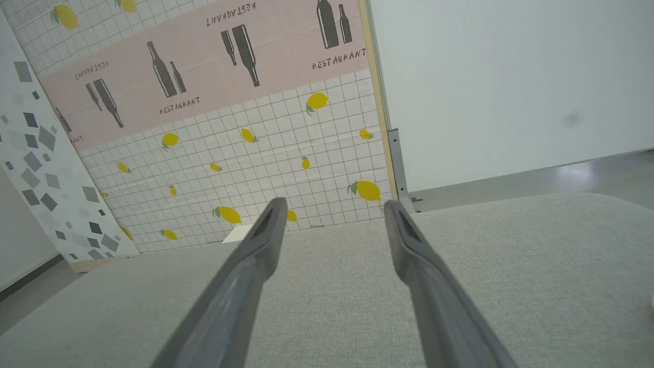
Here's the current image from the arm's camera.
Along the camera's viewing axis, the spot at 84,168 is 106.3 cm out.
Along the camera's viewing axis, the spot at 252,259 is 8.1 cm out.
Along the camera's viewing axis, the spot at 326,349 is 23.5 cm out.
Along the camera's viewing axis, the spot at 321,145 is 89.9 cm out.
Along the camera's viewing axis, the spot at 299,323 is 26.9 cm out.
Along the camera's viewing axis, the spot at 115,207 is 113.0 cm out.
